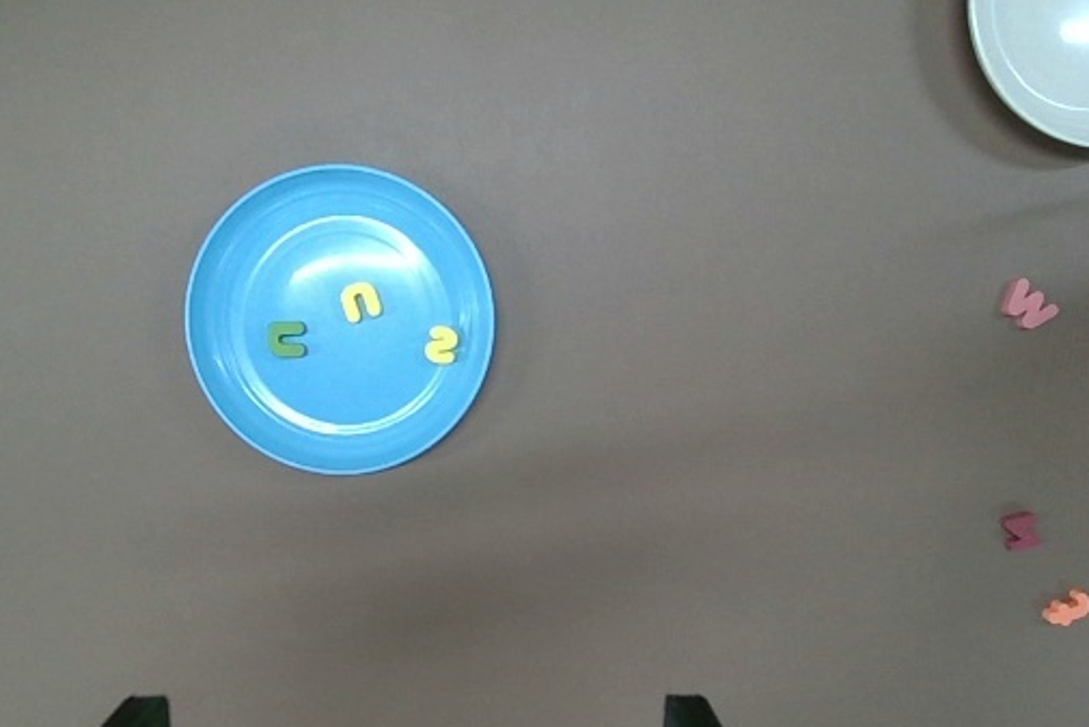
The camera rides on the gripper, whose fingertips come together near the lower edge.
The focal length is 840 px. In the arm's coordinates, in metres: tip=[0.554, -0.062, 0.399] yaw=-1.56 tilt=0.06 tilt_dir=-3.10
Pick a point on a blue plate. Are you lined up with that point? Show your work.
Blue plate: at (339, 290)
Going straight down, the gripper lands at: (455, 407)
Offset right in the picture ≈ -0.075 m
Offset up in the picture ≈ 0.078 m
Picture right, in the arm's axes = (cos(yaw), sin(yaw)) = (cos(-1.56), sin(-1.56)) = (0.011, -1.000)
Picture up, in the arm's axes = (-sin(yaw), cos(yaw)) = (1.000, 0.011)
Move = offset right * picture right + offset up * picture up = -0.075 * (0.011, -1.000) + 0.078 * (1.000, 0.011) = (0.077, 0.076) m
New position = tip + move = (0.554, -0.062) + (0.077, 0.076) = (0.631, 0.014) m
Length of the move = sqrt(0.077^2 + 0.076^2) = 0.108 m
Lined up (within 0.02 m)? 0.108 >= 0.02, so no
